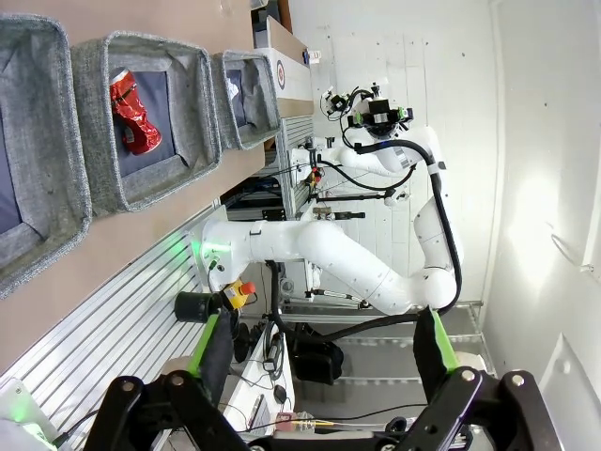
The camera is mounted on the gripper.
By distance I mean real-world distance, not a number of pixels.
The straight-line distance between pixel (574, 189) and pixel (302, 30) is 295 centimeters.
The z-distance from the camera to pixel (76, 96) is 31 centimeters.
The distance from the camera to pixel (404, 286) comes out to 83 centimeters.
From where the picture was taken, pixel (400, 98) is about 324 centimeters away.
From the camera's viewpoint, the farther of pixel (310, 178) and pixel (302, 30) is pixel (302, 30).
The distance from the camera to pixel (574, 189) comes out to 182 centimeters.
